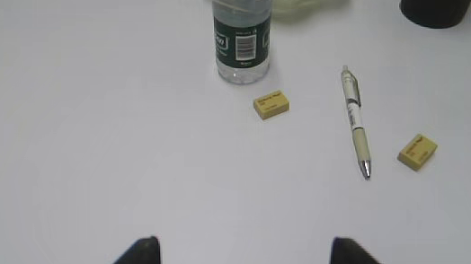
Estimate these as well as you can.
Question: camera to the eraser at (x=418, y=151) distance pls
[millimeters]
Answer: About 410 millimeters

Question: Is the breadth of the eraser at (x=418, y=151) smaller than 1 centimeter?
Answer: No

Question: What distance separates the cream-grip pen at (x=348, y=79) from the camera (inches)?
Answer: About 18.6 inches

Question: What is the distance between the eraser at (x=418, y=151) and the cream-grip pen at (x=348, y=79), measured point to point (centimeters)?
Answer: About 11.0 centimeters

